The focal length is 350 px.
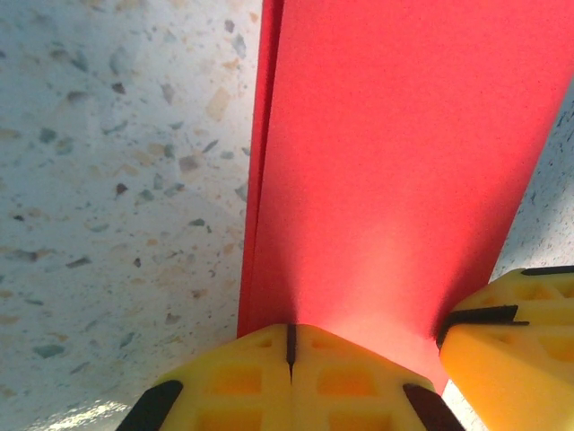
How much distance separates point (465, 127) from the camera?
9.6 centimetres

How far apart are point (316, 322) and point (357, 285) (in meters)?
0.01

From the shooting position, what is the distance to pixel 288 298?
0.09 m

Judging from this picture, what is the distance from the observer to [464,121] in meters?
0.10

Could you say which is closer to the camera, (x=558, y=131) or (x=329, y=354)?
(x=329, y=354)

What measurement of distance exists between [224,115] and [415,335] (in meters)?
0.10

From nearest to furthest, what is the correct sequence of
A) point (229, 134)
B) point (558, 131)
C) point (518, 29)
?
point (229, 134) < point (518, 29) < point (558, 131)

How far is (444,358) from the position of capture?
0.11 metres

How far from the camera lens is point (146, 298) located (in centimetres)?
6.7

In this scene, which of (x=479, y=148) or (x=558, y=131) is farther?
(x=558, y=131)

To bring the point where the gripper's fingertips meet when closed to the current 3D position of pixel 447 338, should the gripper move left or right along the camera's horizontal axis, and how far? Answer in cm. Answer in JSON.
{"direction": "right", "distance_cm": 5.1}

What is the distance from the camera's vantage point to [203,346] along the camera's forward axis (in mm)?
79

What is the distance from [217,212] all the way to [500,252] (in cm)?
13.8

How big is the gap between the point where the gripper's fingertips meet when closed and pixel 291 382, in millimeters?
30

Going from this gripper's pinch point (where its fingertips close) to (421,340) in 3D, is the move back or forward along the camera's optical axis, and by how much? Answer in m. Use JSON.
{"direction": "forward", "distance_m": 0.036}

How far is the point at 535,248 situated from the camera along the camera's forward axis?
0.574ft

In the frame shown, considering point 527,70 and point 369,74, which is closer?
point 369,74

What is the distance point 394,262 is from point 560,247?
0.16 m

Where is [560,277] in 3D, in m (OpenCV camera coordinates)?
(0.094, 0.022, 0.118)

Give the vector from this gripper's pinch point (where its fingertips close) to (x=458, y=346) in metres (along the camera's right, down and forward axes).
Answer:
(0.051, 0.006, 0.013)

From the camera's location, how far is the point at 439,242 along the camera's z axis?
0.363 feet

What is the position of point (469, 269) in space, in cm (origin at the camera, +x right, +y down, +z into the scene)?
(6.8, 2.0, 12.9)

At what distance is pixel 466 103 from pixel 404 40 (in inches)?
1.22

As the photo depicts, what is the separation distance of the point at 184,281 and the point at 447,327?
0.09 metres

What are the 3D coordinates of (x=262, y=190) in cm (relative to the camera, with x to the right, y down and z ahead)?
(-0.5, -0.5, 7.1)

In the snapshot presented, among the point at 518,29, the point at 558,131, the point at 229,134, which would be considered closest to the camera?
the point at 229,134

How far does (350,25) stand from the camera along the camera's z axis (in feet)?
0.21
